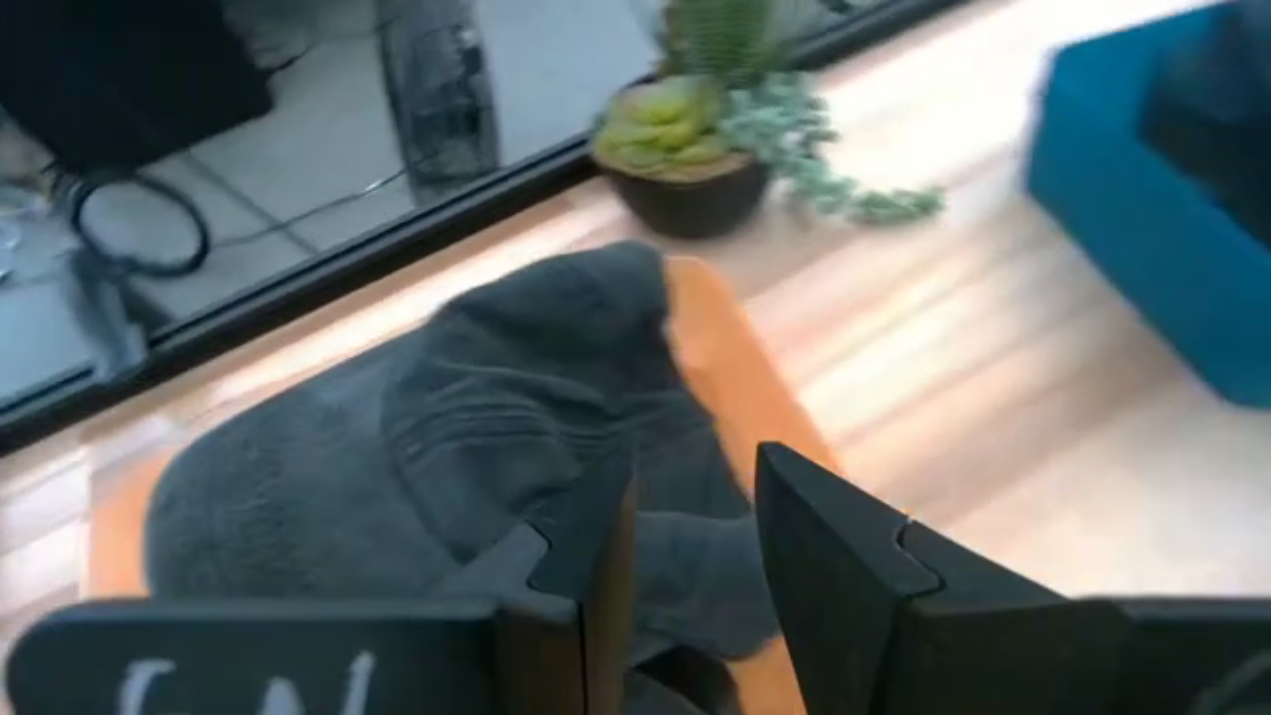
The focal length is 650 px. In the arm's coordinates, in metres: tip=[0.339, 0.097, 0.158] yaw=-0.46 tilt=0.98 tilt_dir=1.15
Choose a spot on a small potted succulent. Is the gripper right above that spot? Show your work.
Small potted succulent: pixel (694, 138)
Going straight down, the gripper lands at: (698, 606)
Gap right in the image: about 0.009 m
Gap up in the image: about 0.216 m
Image right, in the arm's axes = (cos(yaw), sin(yaw)) = (cos(-0.46), sin(-0.46)) = (0.896, -0.444)
Image up, in the arm's axes = (-sin(yaw), cos(yaw)) = (0.444, 0.896)
Move = gap right * image right + gap up * image up = 0.009 * (0.896, -0.444) + 0.216 * (0.444, 0.896) = (0.104, 0.190) m
New position = tip + move = (0.339, 0.097) + (0.104, 0.190) = (0.443, 0.287) m
Length of the move = sqrt(0.104^2 + 0.190^2) = 0.217 m
Lined up (within 0.02 m)? 0.217 >= 0.02, so no
